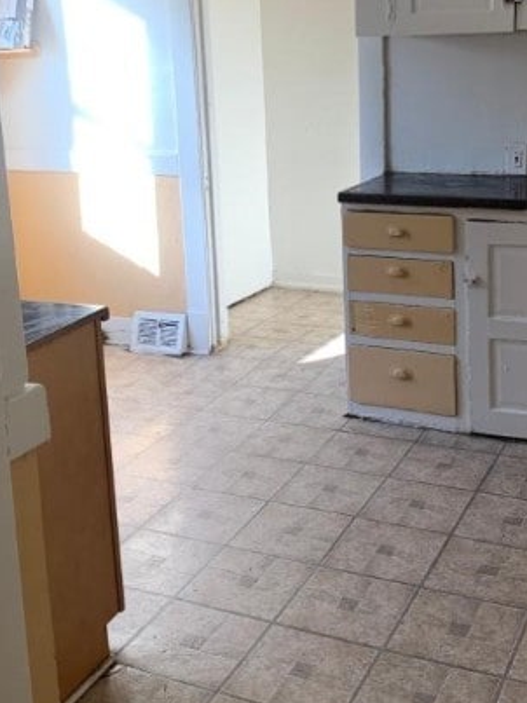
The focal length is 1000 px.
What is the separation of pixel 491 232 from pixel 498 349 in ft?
1.37

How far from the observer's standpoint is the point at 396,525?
3.06 meters

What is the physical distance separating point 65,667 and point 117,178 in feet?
9.24

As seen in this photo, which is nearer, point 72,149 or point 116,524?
point 116,524

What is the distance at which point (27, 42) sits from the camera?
4620mm

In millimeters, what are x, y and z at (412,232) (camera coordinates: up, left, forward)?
(415, -522, 3480)

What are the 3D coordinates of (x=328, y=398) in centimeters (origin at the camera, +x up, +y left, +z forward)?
(-18, -26, 405)

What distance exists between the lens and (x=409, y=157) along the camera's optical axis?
13.1 ft

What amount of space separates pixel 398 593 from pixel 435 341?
3.65ft

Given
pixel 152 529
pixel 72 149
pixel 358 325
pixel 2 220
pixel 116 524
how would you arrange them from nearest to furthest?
pixel 2 220 → pixel 116 524 → pixel 152 529 → pixel 358 325 → pixel 72 149

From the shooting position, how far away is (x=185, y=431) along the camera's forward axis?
151 inches

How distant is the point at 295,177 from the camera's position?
548 cm

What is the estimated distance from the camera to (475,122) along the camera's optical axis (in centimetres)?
383

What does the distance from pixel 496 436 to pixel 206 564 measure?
4.10 feet

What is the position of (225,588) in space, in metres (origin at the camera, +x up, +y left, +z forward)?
(-0.63, 0.10, 2.78)

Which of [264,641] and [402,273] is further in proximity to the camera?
[402,273]

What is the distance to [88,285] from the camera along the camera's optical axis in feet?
16.3

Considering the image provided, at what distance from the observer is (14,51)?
4647mm

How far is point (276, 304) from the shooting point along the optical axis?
5.44 meters

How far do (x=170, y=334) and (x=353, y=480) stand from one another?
161cm

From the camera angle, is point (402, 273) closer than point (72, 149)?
Yes

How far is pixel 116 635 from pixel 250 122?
335cm

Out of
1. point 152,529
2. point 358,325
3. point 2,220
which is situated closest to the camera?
point 2,220
